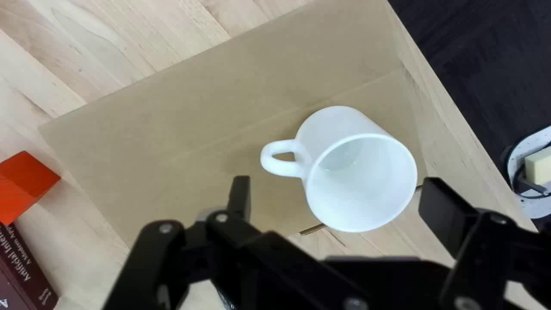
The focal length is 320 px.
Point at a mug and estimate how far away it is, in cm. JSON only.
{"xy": [354, 167], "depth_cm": 29.3}
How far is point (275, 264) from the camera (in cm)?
8.5
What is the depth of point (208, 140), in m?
0.29
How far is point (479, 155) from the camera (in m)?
0.41
